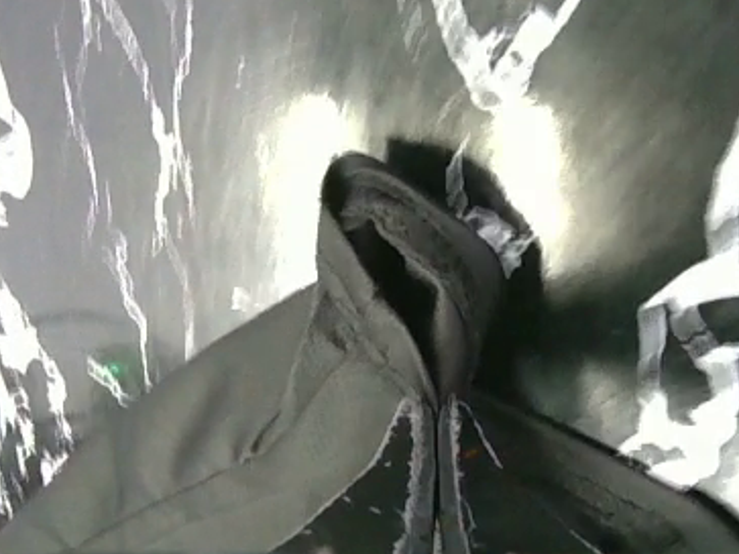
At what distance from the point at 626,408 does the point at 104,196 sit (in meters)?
0.143

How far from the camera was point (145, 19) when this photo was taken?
188 millimetres

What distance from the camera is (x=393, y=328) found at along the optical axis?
0.153m

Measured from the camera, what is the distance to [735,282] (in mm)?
133

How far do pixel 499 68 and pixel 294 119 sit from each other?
0.162 feet

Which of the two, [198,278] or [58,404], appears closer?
[198,278]

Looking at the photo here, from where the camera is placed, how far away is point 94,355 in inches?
9.58

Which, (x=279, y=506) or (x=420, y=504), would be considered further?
(x=279, y=506)

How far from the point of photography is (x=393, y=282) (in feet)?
0.510

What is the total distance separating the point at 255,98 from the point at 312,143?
17mm

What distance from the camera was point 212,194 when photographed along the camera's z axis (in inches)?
7.66

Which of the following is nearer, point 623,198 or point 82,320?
point 623,198

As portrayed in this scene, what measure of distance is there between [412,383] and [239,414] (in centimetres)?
6.6

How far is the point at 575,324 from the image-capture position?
0.153 m

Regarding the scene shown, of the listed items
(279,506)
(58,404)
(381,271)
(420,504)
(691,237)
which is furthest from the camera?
(58,404)

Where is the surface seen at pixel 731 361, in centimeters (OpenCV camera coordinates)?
(6.5, 1.5, 13.8)

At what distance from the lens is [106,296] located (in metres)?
0.230

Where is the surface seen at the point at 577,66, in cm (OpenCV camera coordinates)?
(3.6, -3.7, 13.7)

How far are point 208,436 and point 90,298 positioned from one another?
56 mm

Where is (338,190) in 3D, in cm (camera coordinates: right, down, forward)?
(-0.6, -1.6, 15.5)

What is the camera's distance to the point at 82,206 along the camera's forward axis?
8.78 inches

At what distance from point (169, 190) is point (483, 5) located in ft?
0.312

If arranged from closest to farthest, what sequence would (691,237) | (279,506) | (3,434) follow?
(691,237), (279,506), (3,434)
